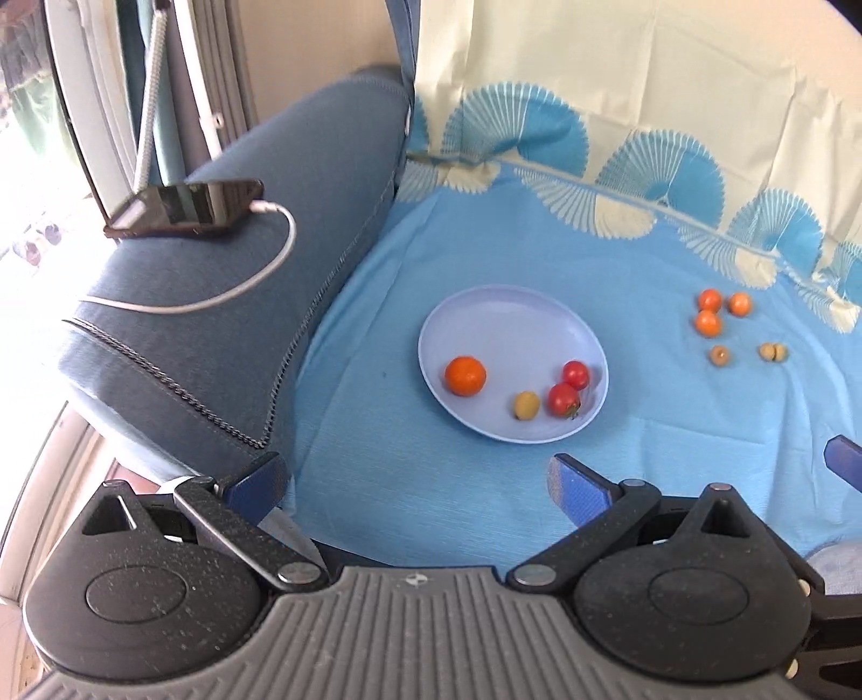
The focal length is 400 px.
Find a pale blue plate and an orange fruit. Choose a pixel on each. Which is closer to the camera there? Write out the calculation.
Pale blue plate: at (485, 318), depth ≈ 43.0 cm
Orange fruit: at (464, 375), depth ≈ 36.2 cm
Comparison: 36.2 < 43.0
Closer to the camera: orange fruit
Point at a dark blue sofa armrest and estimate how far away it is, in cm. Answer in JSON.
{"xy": [226, 301], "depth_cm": 26.6}
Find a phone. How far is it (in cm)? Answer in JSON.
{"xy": [186, 207], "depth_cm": 28.5}
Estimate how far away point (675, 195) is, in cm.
58.0
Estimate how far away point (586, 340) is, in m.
0.41
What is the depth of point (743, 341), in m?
0.44
